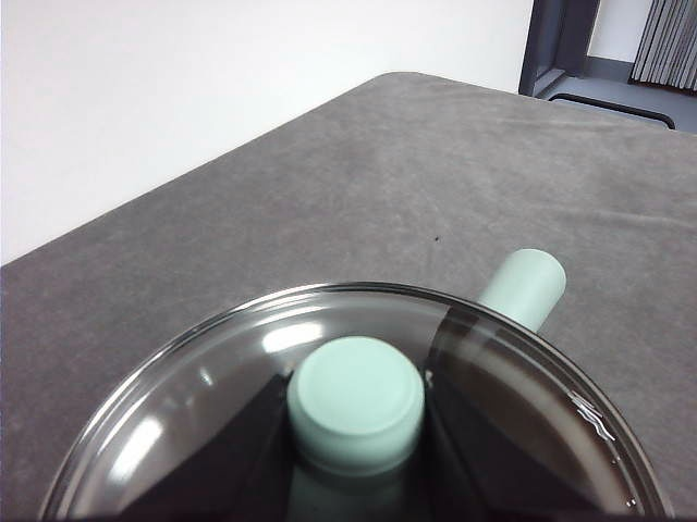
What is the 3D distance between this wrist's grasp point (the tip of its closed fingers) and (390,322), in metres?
0.037

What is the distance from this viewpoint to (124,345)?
1.178ft

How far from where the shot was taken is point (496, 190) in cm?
51.8

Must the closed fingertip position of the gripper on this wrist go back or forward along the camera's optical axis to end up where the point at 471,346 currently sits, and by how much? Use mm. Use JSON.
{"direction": "forward", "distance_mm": 26}

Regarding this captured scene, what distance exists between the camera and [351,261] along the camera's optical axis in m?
0.431

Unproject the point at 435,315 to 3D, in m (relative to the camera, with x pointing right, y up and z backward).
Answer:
(0.026, -0.018, -0.167)

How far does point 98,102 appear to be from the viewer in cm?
45.0

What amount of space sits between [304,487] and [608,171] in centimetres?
55.3

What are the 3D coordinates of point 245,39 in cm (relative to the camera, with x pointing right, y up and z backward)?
(-12.4, 24.8, -55.3)

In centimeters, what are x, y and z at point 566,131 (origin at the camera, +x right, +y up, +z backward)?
(26.5, 16.5, -62.7)

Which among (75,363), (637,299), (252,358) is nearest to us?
(252,358)

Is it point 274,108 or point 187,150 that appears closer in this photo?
point 187,150

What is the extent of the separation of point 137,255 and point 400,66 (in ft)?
1.861

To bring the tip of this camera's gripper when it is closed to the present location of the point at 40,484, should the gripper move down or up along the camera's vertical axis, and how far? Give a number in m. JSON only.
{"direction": "down", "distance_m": 0.099}

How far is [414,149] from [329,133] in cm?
11.3

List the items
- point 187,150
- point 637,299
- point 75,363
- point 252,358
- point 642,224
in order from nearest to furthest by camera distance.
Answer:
point 252,358 < point 75,363 < point 637,299 < point 642,224 < point 187,150

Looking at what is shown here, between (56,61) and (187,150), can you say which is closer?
(56,61)

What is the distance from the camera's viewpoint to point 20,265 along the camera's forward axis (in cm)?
43.0

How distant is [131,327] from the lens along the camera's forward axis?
371 millimetres

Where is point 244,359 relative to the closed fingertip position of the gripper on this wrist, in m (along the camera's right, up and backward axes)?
(-0.036, -0.005, -0.028)

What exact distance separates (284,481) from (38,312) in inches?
14.47

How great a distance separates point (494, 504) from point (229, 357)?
4.34 inches

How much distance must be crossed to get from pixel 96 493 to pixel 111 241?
1.201 ft

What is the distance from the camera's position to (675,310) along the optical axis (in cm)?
38.2

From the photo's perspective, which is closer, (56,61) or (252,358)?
(252,358)

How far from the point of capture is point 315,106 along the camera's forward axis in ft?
2.263

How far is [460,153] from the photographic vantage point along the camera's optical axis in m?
0.584
